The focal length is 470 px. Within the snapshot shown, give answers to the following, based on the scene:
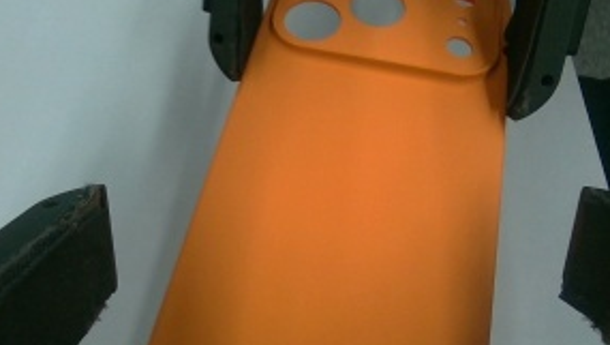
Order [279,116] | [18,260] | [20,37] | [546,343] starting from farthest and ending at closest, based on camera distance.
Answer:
[20,37] → [546,343] → [279,116] → [18,260]

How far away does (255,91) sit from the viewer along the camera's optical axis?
118mm

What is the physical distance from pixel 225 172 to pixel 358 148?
0.03 meters

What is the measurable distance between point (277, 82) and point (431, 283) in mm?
62

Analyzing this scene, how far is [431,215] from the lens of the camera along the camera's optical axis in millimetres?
99

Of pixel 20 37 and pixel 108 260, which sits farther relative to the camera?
pixel 20 37

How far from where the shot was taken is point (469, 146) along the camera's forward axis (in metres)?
0.11

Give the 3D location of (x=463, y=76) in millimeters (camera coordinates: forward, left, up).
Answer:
(116, -39, 24)

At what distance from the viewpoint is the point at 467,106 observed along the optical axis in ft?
0.37

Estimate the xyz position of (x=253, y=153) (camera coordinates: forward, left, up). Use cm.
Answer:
(10.6, 1.2, 0.4)

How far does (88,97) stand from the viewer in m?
0.24

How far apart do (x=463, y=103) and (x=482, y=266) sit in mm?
41

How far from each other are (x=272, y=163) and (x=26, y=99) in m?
0.19

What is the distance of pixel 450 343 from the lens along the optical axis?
0.09 m

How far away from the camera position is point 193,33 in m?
0.26

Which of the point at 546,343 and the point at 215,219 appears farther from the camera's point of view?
the point at 546,343

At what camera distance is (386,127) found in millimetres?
111

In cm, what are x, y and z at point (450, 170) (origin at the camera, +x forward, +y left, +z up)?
(10.4, -3.2, 0.0)

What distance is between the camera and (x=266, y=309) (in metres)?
0.09

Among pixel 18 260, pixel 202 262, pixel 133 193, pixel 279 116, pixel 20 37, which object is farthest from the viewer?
pixel 20 37

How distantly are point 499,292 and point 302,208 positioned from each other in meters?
0.14

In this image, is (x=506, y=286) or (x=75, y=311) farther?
(x=506, y=286)
